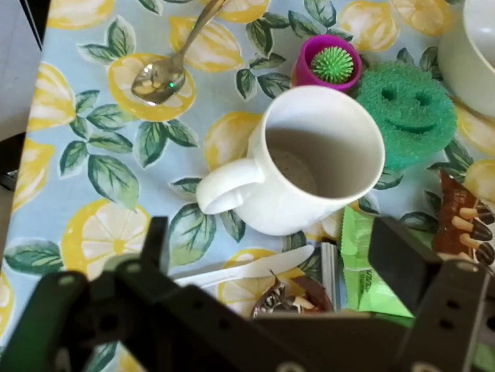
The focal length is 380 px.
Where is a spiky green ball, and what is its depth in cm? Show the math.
Location: (332, 64)
Edge pixels: (315, 55), (351, 73)
Apparent span = √((351 - 315)² + (73 - 55)²) = 40 px
Actual span ≈ 3.7 cm
Depth = focal length × actual span / apparent span = 380 × 3.7 / 40 = 35.1 cm
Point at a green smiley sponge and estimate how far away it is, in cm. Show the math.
Location: (405, 121)
Edge pixels: (387, 62), (427, 158)
Apparent span = √((427 - 387)² + (158 - 62)²) = 104 px
Actual span ≈ 9.7 cm
Depth = focal length × actual span / apparent span = 380 × 9.7 / 104 = 35.4 cm
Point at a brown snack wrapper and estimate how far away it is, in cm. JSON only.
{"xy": [293, 299], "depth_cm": 28.2}
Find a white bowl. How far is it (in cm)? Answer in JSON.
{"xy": [462, 77], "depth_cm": 36.5}
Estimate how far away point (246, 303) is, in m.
0.29
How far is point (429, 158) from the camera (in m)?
0.37
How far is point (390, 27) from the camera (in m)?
0.42
